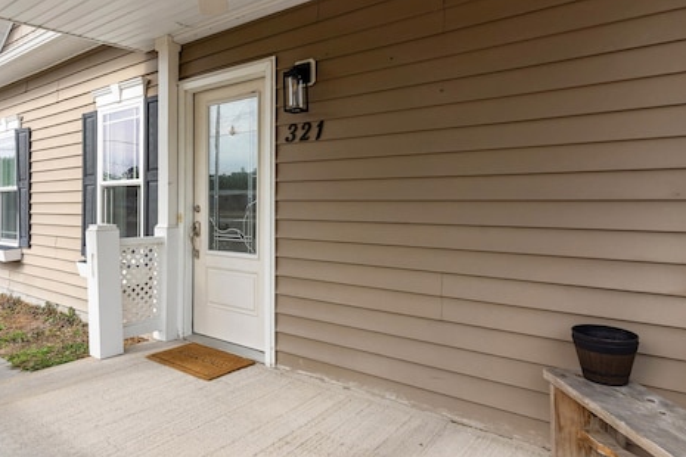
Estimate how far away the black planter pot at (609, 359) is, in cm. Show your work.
Edge pixels: (572, 343), (639, 343)
True size ≈ 26.5 cm
Size in pixels = 639 − 572 = 67 px
Focal length ≈ 460 px
Distance from the camera = focal length × true size / size in pixels = 460 × 26.5 / 67 = 181.9 cm
